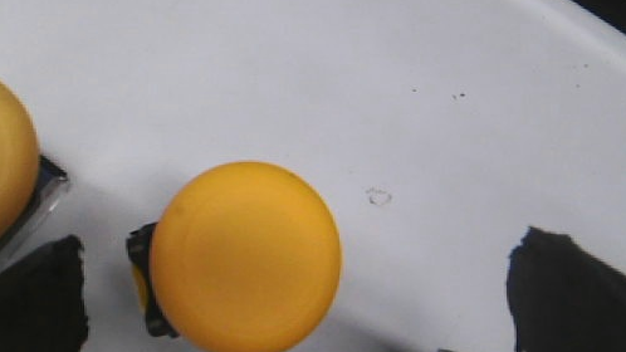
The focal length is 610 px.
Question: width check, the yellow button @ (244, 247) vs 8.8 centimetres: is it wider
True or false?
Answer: False.

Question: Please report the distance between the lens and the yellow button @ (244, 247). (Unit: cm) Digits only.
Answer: 12.2

